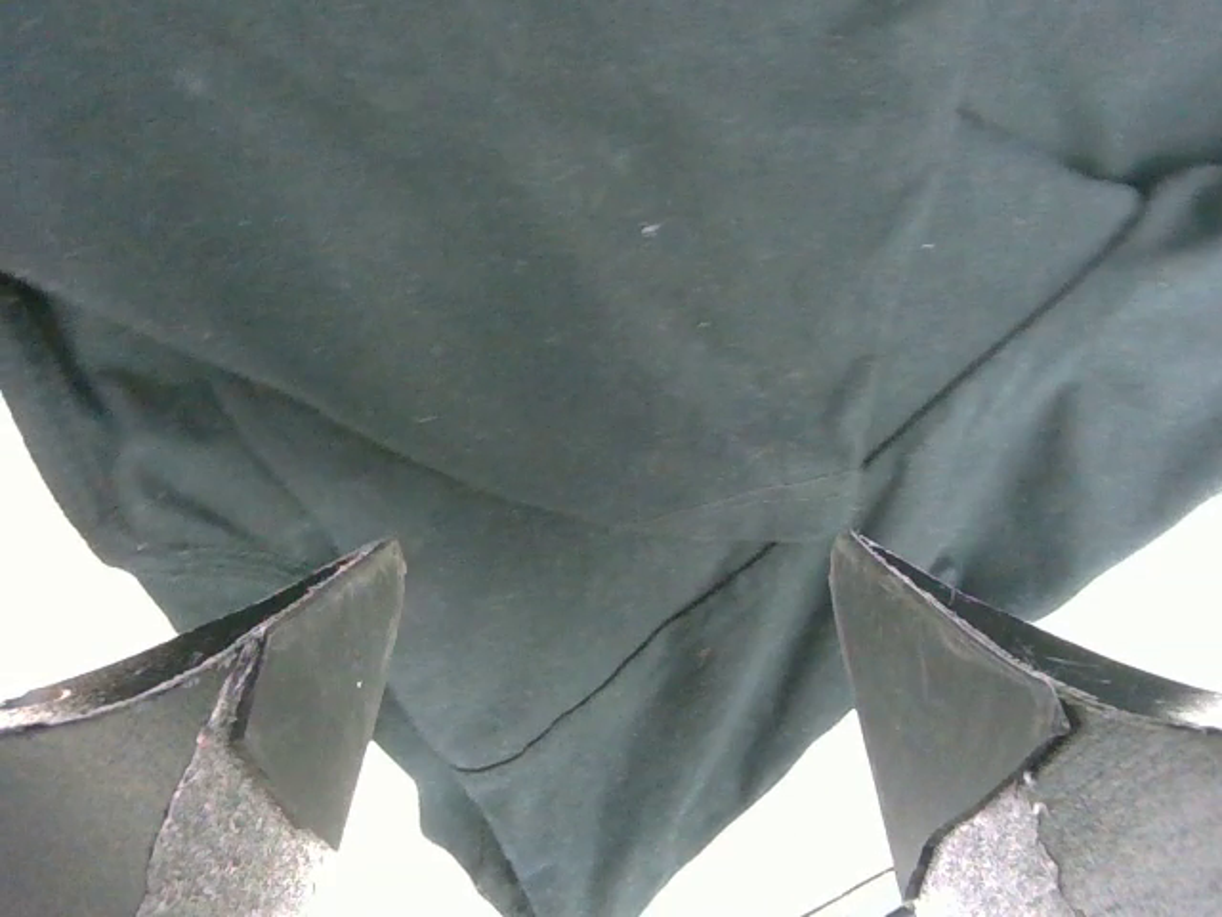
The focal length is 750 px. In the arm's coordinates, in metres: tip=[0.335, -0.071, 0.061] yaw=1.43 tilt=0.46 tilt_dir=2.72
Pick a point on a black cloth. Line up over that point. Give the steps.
Black cloth: at (608, 304)
Going straight down, the gripper lands at: (601, 504)
Error right in the picture ≈ 0.002 m
Error up in the picture ≈ 0.046 m
Picture right, in the arm's axes = (cos(yaw), sin(yaw)) = (cos(1.43), sin(1.43)) = (0.140, 0.990)
Picture up, in the arm's axes = (-sin(yaw), cos(yaw)) = (-0.990, 0.140)
Move = error right × picture right + error up × picture up = 0.002 × (0.140, 0.990) + 0.046 × (-0.990, 0.140) = (-0.045, 0.008) m
Goal = tip + move = (0.335, -0.071) + (-0.045, 0.008) = (0.290, -0.063) m
Length of the move = √((-0.045)² + 0.008²) = 0.046 m
Lined up to begin with (within 0.02 m)? 0.046 ≥ 0.02, so no
